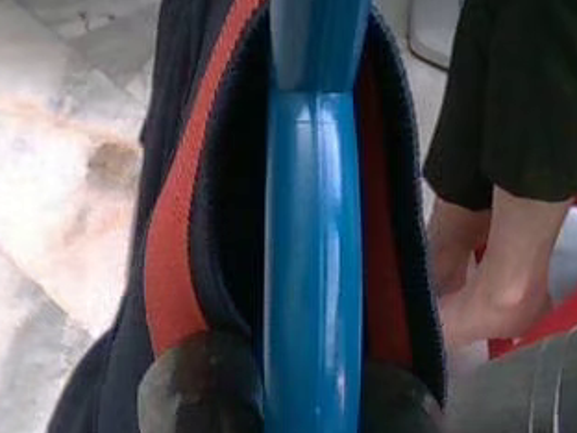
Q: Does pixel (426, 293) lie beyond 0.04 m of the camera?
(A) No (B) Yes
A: (B) Yes
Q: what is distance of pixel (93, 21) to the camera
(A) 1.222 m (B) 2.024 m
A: (A) 1.222 m
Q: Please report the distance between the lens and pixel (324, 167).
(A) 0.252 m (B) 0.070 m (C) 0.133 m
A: (B) 0.070 m
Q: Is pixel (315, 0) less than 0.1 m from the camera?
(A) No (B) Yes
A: (B) Yes
